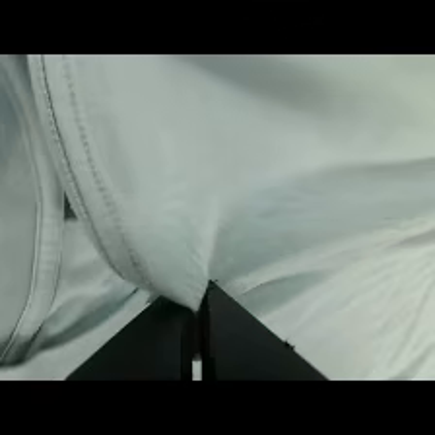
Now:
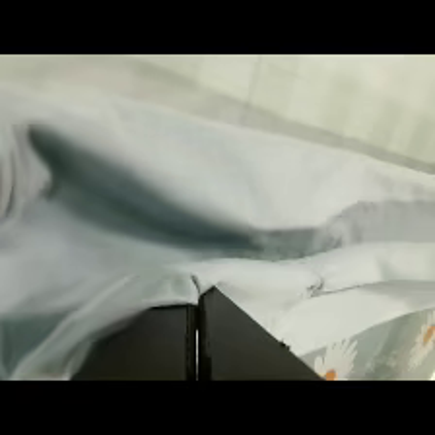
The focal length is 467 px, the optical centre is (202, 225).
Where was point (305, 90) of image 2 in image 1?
out of view
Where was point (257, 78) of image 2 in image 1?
out of view
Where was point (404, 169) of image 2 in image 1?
out of view
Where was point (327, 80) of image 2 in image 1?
out of view
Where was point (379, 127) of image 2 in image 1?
out of view
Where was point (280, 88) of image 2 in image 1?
out of view
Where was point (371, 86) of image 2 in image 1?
out of view
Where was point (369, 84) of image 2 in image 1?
out of view
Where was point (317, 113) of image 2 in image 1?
out of view
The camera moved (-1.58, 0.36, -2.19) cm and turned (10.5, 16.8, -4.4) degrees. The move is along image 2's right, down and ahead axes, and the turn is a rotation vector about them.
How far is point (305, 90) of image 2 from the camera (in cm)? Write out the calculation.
In image 1: out of view, so can't triangulate
Estimated depth ~ 30.1 cm
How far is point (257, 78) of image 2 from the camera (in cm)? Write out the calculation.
In image 1: out of view, so can't triangulate
Estimated depth ~ 26.8 cm
